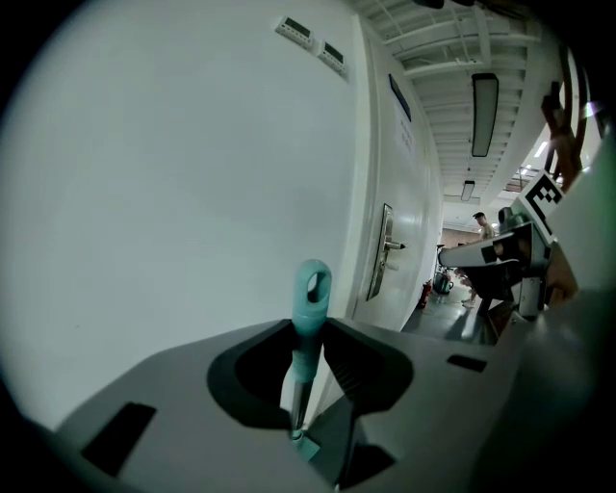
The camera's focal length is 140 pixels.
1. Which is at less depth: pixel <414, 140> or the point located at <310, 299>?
point located at <310, 299>
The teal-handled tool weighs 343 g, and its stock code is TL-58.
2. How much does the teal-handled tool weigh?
343 g
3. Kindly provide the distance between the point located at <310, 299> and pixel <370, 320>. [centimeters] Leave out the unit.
58.1
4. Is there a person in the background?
Yes, a person can be seen in the background on the right.
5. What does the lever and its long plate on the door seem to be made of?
Shiny metal
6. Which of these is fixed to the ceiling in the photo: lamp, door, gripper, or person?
Lamp
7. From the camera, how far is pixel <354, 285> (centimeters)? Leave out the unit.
35.0
